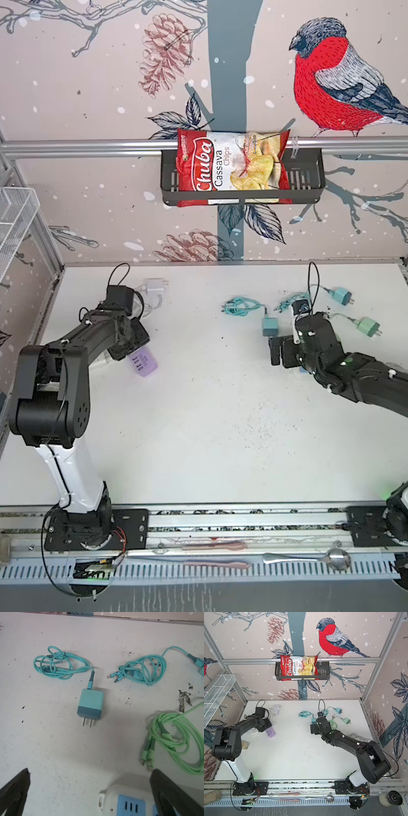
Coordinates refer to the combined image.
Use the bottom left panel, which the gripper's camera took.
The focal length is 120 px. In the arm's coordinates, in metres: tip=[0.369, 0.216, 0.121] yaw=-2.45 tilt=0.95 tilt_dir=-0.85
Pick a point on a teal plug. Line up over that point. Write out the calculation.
Teal plug: pixel (90, 704)
Where the gripper would land: (93, 775)
Offset right in the image ~ -0.005 m
Offset up in the image ~ 0.099 m
Image right, in the arm's axes = (cos(yaw), sin(yaw)) = (cos(-2.45), sin(-2.45)) = (-0.770, -0.638)
Image up, in the arm's axes = (-sin(yaw), cos(yaw)) = (0.638, -0.770)
Move = offset right * image right + offset up * image up = -0.005 * (-0.770, -0.638) + 0.099 * (0.638, -0.770) = (0.067, -0.073) m
Target = tip + move = (0.369, 0.216) + (0.067, -0.073) = (0.436, 0.143) m
Distance to move = sqrt(0.067**2 + (-0.073)**2) = 0.099 m
Lined up already (within 0.02 m)? 0.099 >= 0.02, so no
